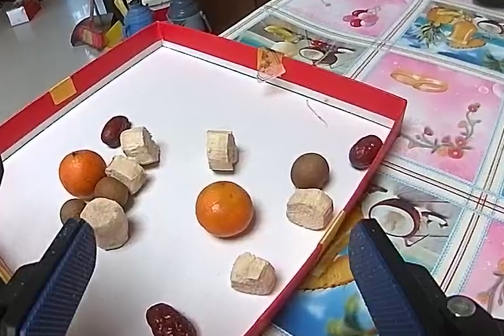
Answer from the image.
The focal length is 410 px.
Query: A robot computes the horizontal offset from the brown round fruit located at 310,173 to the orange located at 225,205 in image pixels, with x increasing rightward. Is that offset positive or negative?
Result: negative
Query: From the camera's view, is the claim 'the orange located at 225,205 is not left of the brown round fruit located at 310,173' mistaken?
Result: yes
